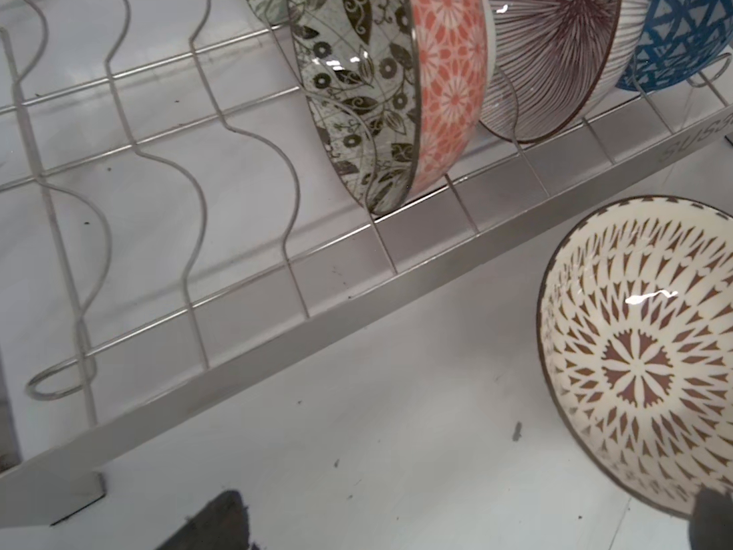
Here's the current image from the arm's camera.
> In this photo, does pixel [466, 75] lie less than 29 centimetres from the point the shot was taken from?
yes
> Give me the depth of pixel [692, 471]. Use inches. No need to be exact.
6 inches
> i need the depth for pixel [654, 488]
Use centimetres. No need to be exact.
14 centimetres
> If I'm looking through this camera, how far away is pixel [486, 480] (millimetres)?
191 millimetres
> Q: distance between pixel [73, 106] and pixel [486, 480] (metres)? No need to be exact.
0.29 metres
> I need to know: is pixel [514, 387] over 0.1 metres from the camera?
yes
